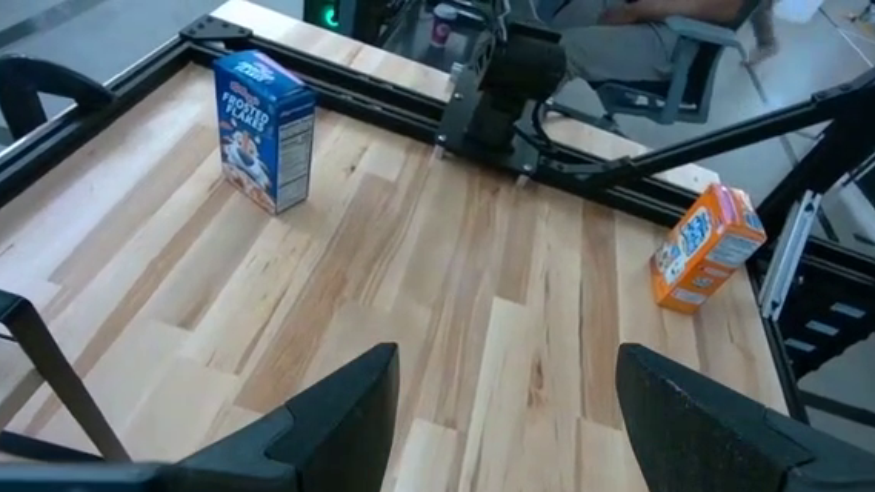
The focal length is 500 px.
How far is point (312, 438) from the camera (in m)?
0.065
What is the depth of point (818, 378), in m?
1.734
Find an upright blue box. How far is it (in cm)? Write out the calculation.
Position in the image: (266, 126)
Edge pixels: (263, 55), (273, 213)
Apparent span = √((273 - 263)² + (213 - 55)²) = 158 px
True span ≈ 13.6 cm
Distance from the camera = focal length · true span / apparent span = 500 · 13.6 / 158 = 43.0 cm
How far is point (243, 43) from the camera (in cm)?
60.8
